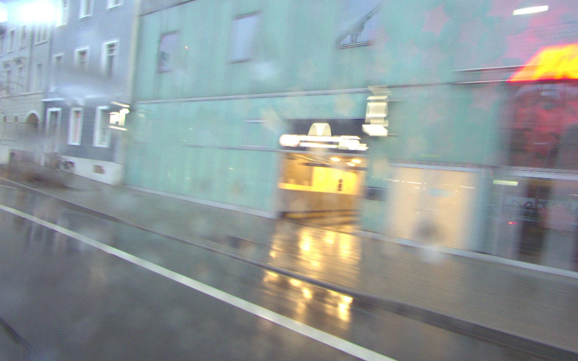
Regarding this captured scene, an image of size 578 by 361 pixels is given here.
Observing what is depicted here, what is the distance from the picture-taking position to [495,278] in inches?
264

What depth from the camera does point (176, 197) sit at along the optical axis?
14.9 meters

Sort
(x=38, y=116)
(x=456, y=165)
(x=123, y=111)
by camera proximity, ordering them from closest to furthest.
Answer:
1. (x=456, y=165)
2. (x=123, y=111)
3. (x=38, y=116)

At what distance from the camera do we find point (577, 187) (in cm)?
739

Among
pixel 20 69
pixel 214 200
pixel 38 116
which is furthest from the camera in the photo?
pixel 20 69

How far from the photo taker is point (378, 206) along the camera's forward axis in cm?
986

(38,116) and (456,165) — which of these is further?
(38,116)

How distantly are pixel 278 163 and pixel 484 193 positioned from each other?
6682 mm

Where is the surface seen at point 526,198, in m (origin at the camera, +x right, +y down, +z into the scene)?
(5.93, 0.45, 7.89)

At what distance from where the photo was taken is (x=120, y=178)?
17.3 metres

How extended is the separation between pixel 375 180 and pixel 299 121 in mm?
3566

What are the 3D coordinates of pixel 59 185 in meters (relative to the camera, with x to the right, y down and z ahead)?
(-9.86, 0.20, 13.45)

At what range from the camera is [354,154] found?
10.3 m

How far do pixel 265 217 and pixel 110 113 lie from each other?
10.3 metres

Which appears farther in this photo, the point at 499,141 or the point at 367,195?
the point at 367,195

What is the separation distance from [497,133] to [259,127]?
25.9 ft

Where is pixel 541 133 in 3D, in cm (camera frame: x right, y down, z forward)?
(624, -112, 787)

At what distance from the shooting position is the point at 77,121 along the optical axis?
2072cm

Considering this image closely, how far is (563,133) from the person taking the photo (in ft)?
24.9

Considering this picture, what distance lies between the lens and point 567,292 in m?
6.14

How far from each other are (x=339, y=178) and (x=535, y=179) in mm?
33706

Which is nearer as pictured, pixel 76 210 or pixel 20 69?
pixel 76 210

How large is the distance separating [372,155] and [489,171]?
10.4ft
